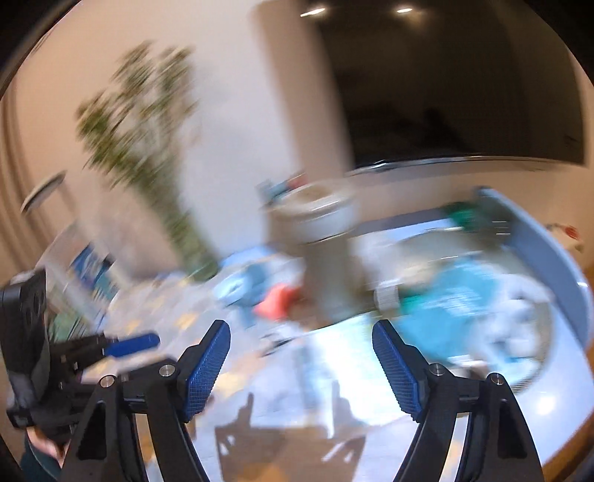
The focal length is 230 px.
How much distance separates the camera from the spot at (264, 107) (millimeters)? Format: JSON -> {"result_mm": 369}
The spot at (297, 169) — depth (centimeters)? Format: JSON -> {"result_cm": 45.3}
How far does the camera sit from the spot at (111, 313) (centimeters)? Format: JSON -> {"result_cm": 52.4}
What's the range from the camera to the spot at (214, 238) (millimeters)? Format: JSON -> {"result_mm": 550}
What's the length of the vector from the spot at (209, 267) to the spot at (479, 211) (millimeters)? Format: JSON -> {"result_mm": 664}
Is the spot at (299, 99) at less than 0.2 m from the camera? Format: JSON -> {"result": false}
